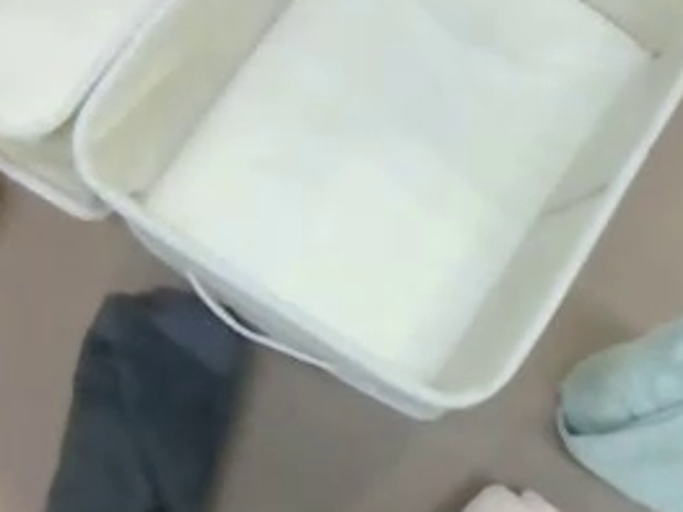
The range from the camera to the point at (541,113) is 22 inches.
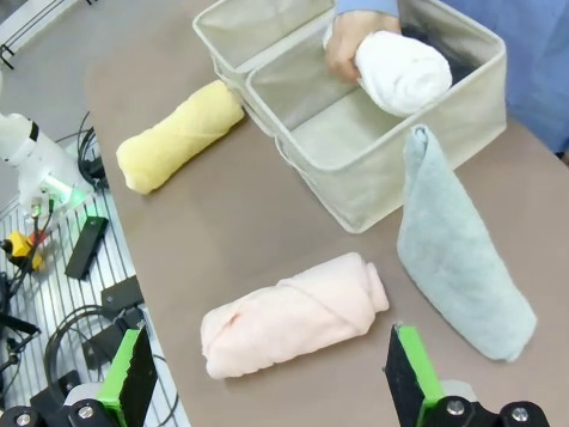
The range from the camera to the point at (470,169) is 21 inches.
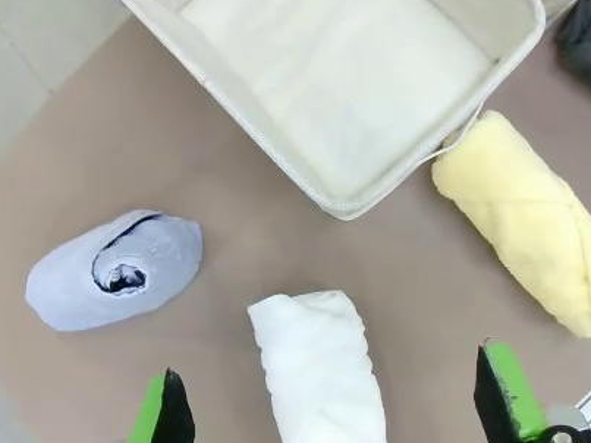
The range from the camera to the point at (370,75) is 19 inches.
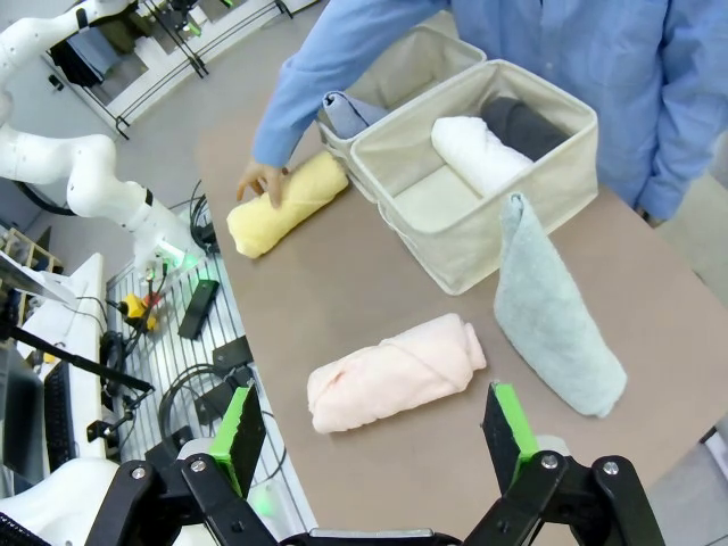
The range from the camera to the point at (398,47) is 27 inches.
